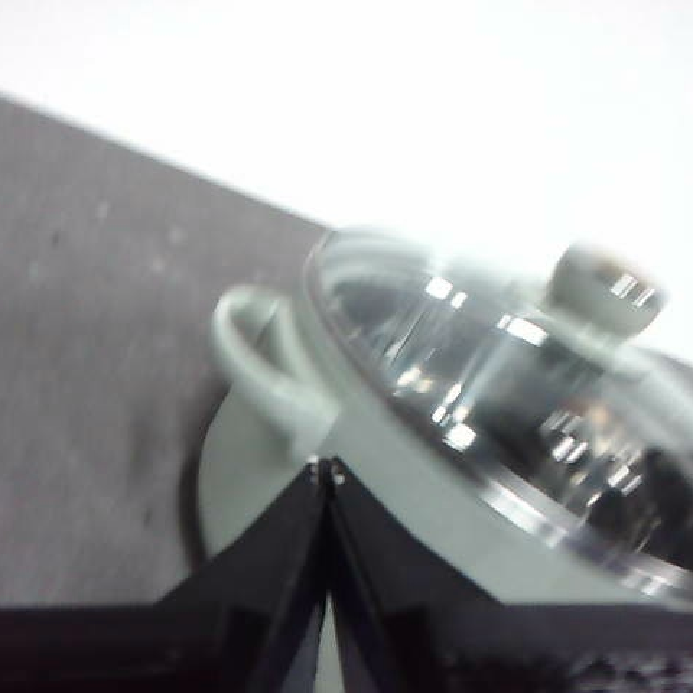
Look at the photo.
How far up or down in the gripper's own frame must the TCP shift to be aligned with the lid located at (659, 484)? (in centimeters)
down: 11.7 centimeters
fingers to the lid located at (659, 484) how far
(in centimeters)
approximately 27.9 centimeters
